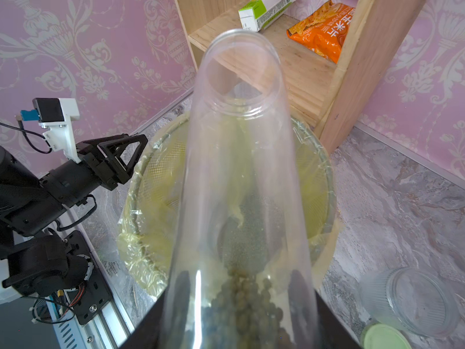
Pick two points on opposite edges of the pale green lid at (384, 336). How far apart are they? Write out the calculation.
Physical size ≈ 7.4 cm
Opposite edges: (361, 336), (404, 336)
Size in pixels = 404 − 361 = 43 px
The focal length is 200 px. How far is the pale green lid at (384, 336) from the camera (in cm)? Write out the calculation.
Distance from the camera = focal length × physical size ÷ size in pixels = 200 × 7.4 ÷ 43 = 34.4 cm
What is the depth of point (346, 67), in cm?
22.3
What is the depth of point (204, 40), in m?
0.455
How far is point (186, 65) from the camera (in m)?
0.708
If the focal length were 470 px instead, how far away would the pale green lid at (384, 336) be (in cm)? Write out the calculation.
Distance from the camera = focal length × physical size ÷ size in pixels = 470 × 7.4 ÷ 43 = 80.9 cm
